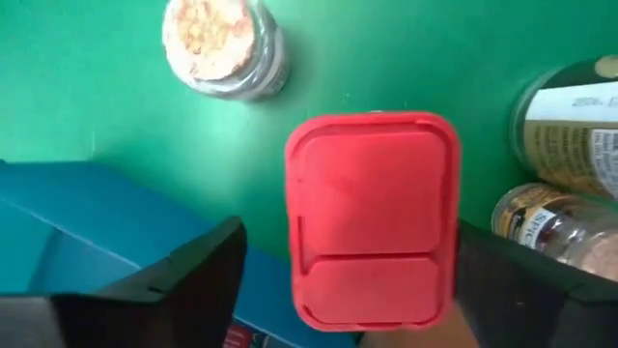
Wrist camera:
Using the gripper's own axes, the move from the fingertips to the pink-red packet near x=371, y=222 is 6 millimeters to the right, 14 millimeters up and 20 millimeters back.
